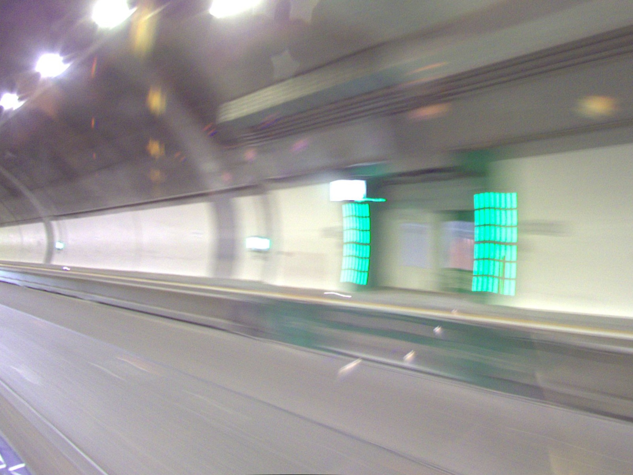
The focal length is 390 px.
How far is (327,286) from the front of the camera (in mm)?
11098

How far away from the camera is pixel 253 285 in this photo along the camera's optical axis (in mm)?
12305

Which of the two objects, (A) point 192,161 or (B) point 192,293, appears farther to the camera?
(A) point 192,161

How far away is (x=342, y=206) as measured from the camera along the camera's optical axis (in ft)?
36.1

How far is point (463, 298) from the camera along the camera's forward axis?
9362mm

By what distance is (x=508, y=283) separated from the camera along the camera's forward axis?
8.33 meters

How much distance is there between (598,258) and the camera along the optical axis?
7.50 metres

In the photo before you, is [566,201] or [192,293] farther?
[192,293]

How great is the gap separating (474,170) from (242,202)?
308 inches

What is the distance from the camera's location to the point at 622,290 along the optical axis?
7221 mm

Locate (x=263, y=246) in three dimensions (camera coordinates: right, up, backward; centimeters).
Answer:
(-187, -28, -1370)

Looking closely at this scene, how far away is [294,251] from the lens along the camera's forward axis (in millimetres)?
12178

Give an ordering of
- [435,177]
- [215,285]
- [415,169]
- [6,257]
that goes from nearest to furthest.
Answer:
[415,169] < [435,177] < [215,285] < [6,257]

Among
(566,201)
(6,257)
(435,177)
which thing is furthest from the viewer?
(6,257)

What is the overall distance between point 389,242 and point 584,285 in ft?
15.9

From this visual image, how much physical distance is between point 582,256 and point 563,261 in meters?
0.31

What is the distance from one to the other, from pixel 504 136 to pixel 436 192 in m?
2.67

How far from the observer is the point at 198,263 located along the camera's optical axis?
16001 mm

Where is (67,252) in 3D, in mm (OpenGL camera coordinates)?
(-16490, -954, -25356)

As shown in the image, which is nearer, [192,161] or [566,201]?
[566,201]

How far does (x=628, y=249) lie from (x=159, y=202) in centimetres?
1638

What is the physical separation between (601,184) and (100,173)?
1967cm

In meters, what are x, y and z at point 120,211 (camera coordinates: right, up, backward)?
(-10.18, 1.32, -20.01)
